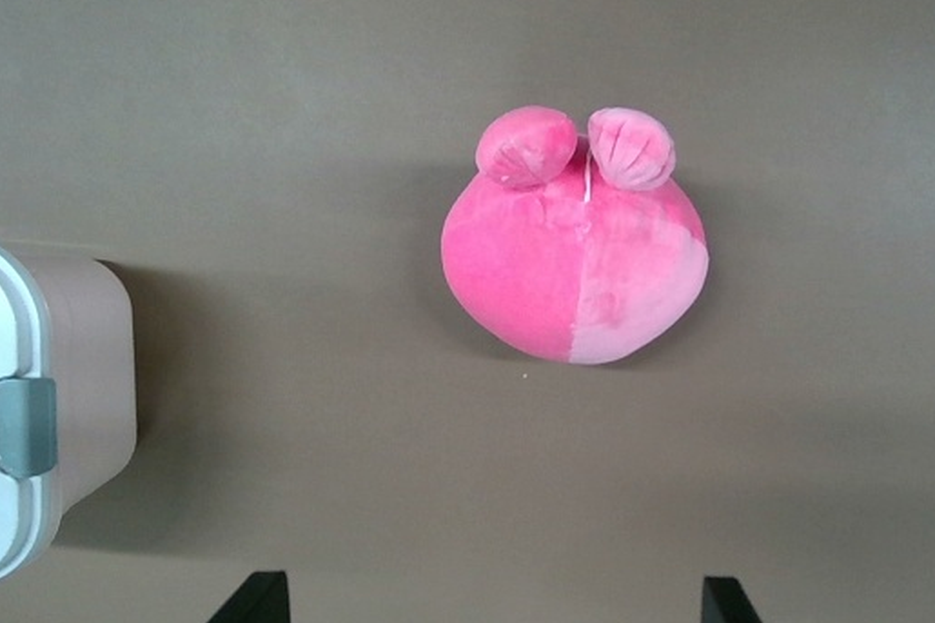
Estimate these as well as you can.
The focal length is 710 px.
(1) Edge to edge, how wide is the toy in cm? A rough figure will do. Reply in plain English.
Solution: The estimated width of the toy is 18 cm.
(2) How far from the camera would you say the toy is in cm? A rough figure will do. Reply in plain English.
Solution: From the lens, the toy is about 43 cm away.
